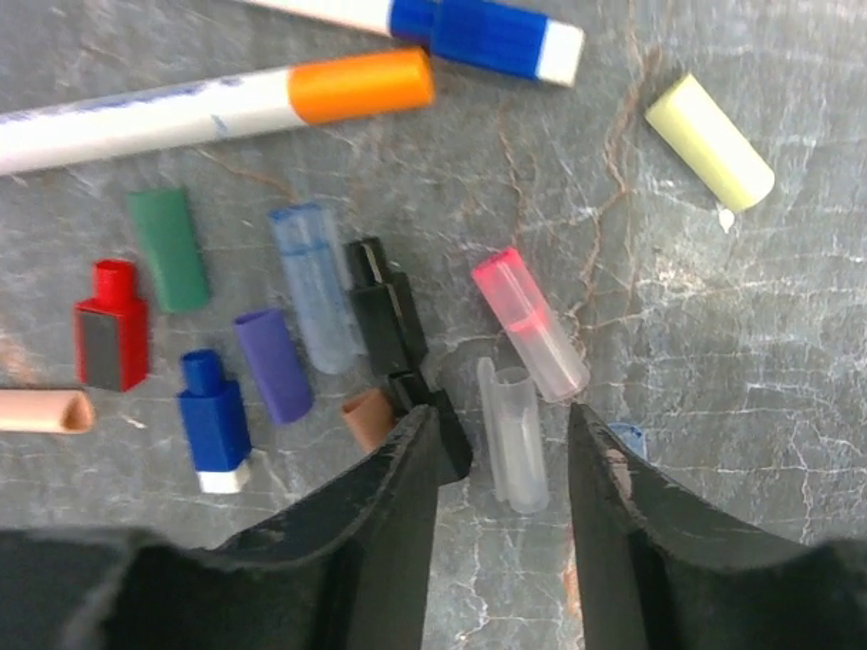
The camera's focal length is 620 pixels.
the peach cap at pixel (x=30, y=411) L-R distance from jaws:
Left by 13 centimeters.
